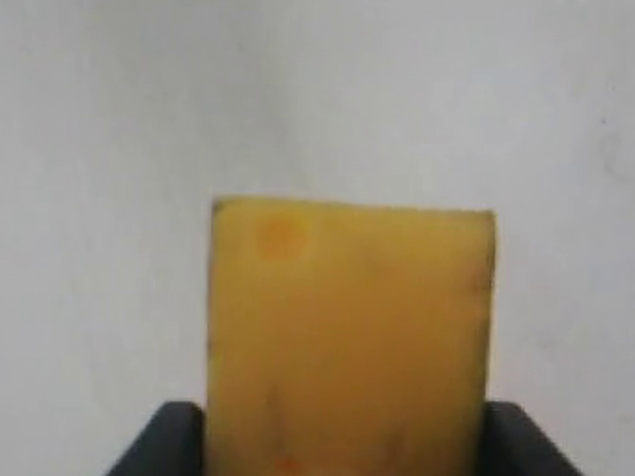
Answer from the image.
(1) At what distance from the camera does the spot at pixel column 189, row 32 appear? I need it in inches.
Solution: Its depth is about 8.5in.
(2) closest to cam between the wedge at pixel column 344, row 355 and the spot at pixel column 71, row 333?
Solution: The closer one is the wedge at pixel column 344, row 355.
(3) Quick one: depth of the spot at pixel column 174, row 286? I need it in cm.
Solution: It's roughly 19.4cm from the lens.
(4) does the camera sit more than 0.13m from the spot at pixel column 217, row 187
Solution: Yes
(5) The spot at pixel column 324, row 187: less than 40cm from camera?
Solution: Yes
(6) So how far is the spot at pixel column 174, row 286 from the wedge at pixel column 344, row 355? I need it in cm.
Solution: My estimate is 10.1cm.
